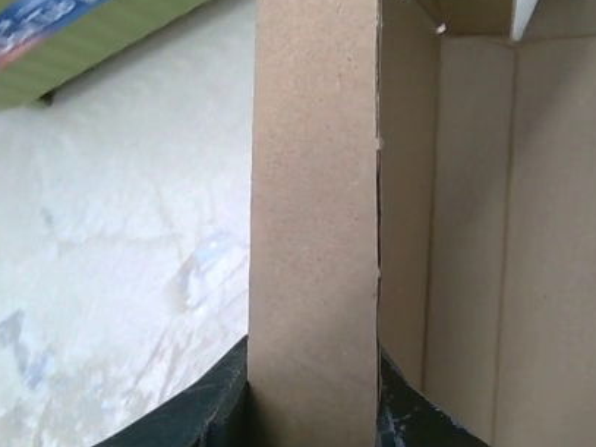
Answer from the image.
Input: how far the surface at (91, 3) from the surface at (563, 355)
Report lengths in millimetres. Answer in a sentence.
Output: The direct distance between the surface at (91, 3) and the surface at (563, 355) works out to 259 mm.
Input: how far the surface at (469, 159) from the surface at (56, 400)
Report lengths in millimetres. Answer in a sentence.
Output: The direct distance between the surface at (469, 159) and the surface at (56, 400) works out to 303 mm.
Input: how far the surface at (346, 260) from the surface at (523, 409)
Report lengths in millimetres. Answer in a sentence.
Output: The direct distance between the surface at (346, 260) and the surface at (523, 409) works out to 147 mm.
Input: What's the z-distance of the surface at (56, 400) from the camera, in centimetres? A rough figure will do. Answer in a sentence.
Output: From where the picture was taken, the surface at (56, 400) is about 37 cm away.
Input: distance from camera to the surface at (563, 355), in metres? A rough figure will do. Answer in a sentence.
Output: The surface at (563, 355) appears at a camera distance of 0.20 m.
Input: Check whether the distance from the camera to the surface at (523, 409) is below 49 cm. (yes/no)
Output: Yes.
